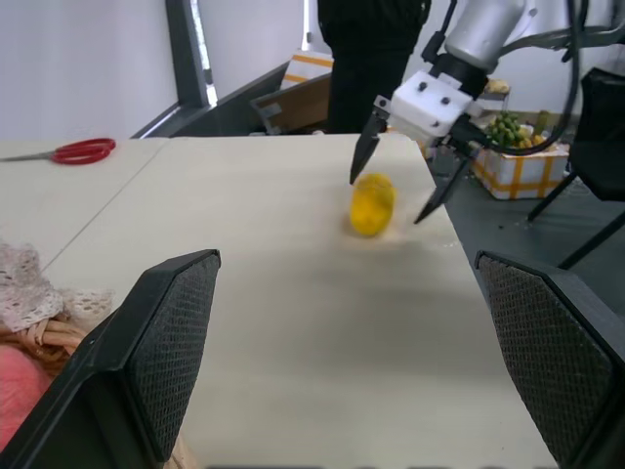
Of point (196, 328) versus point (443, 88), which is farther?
point (443, 88)

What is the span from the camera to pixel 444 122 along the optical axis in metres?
0.272

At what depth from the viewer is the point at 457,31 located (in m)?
0.304

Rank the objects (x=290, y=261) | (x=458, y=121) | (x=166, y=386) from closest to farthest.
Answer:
(x=166, y=386) < (x=458, y=121) < (x=290, y=261)

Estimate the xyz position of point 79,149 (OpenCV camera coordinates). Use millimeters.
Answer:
(-364, -136, 596)

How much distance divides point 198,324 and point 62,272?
0.334 metres

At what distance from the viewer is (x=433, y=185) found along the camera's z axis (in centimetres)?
45.6

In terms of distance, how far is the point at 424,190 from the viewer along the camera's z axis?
1.466 feet

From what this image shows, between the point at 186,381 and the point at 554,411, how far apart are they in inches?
2.75

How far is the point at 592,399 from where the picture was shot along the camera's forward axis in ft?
0.199

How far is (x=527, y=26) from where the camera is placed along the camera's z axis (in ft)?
0.941

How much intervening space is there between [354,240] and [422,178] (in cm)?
15.9

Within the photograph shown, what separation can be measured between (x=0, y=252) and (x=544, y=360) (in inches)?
6.88

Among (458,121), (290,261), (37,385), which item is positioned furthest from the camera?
(290,261)

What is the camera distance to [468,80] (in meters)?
0.310

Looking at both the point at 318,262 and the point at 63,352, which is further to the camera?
the point at 318,262

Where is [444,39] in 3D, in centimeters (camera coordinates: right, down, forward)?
(11.0, -16.4, 31.7)

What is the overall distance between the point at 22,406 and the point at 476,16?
14.22 inches

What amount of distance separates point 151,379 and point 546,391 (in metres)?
0.072

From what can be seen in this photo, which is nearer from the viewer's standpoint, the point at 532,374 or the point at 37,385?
the point at 532,374

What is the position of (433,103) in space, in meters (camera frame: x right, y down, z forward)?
(0.087, -0.097, 0.277)

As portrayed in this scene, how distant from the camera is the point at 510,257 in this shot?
0.297 feet

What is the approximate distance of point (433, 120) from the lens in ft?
0.898
